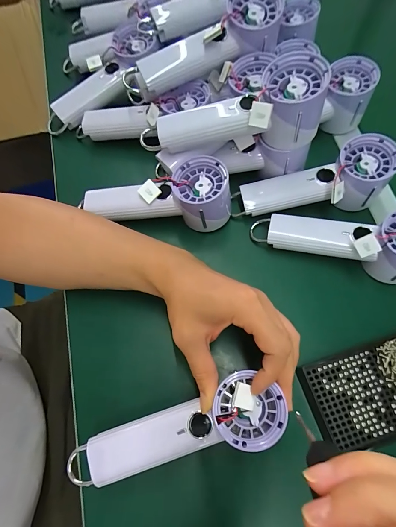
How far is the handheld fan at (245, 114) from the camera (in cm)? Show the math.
Edge pixels: (156, 121), (320, 118)
Real size ≈ 17.8 cm
Size in pixels = √((320 - 156)² + (121 - 118)²) = 164 px
Focal length ≈ 270 px
Distance = focal length · real size / size in pixels = 270 · 17.8 / 164 = 29.3 cm
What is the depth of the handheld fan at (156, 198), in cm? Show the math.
Edge pixels: (84, 193), (230, 193)
Real size ≈ 17.2 cm
Size in pixels = 230 - 84 = 146 px
Distance = focal length · real size / size in pixels = 270 · 17.2 / 146 = 31.8 cm
